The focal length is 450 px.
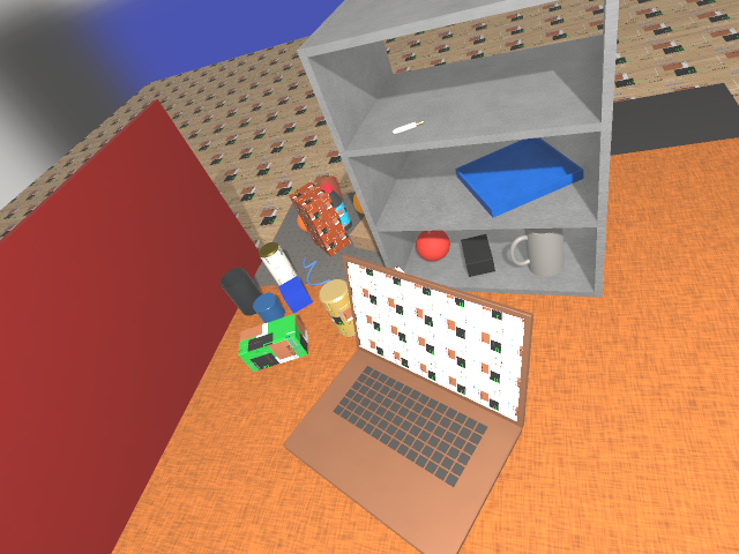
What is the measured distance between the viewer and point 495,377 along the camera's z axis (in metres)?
0.701

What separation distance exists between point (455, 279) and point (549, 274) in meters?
0.189

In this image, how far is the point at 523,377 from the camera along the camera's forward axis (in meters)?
0.663

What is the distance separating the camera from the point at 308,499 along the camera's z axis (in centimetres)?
75.5

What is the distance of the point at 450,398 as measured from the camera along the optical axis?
0.787m

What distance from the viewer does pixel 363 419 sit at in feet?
2.667

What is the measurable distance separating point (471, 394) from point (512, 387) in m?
0.088

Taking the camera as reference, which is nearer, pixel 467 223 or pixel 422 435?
pixel 422 435

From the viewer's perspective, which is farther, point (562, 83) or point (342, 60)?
point (342, 60)

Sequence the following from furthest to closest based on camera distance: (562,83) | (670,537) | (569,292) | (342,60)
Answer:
1. (569,292)
2. (342,60)
3. (562,83)
4. (670,537)

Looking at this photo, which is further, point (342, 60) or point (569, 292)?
point (569, 292)

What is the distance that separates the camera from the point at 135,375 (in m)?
1.169

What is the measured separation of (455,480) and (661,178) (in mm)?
814

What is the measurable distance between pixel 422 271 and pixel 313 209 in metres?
0.305

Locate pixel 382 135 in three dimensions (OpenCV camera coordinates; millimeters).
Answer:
(23, -246, 779)

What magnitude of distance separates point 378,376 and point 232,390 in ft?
1.106

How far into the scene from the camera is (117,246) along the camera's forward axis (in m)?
1.141

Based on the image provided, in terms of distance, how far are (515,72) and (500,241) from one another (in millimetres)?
362

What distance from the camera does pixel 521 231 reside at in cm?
101.3

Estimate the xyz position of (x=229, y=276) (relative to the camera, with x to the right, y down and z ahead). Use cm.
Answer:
(-34.7, -0.1, 110.9)

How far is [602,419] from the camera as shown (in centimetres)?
69.6

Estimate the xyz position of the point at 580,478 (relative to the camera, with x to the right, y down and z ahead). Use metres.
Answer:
(0.306, 0.292, 0.650)

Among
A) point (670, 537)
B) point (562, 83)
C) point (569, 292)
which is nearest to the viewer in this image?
point (670, 537)
